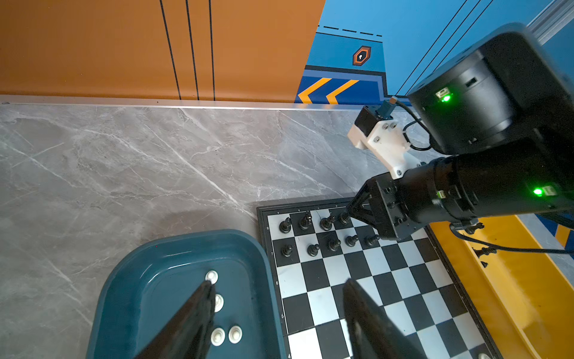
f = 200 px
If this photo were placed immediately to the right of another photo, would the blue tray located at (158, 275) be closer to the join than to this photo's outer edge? Yes
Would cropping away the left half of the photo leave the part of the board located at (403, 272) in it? Yes
